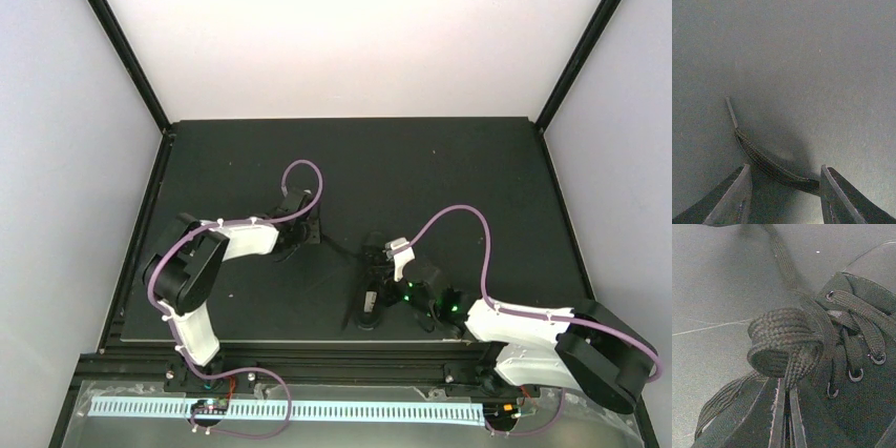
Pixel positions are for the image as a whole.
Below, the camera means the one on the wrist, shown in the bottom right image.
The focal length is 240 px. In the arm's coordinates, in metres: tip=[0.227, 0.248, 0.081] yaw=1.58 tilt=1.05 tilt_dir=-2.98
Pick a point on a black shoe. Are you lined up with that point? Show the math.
Black shoe: at (893, 350)
Spot straight below the gripper: (787, 385)
Error right in the image ≈ 0.049 m
Error up in the image ≈ 0.024 m
Image right, in the arm's axes = (cos(yaw), sin(yaw)) = (cos(1.58), sin(1.58)) = (-0.009, 1.000)
Image up, in the arm's axes = (-sin(yaw), cos(yaw)) = (-1.000, -0.009)
Move = error right * image right + error up * image up = 0.049 * (-0.009, 1.000) + 0.024 * (-1.000, -0.009) = (-0.024, 0.049) m
New position = tip + move = (0.227, 0.248) + (-0.024, 0.049) = (0.203, 0.297) m
Length of the move = sqrt((-0.024)^2 + 0.049^2) = 0.055 m
Lined up (within 0.02 m)? 0.055 >= 0.02, so no
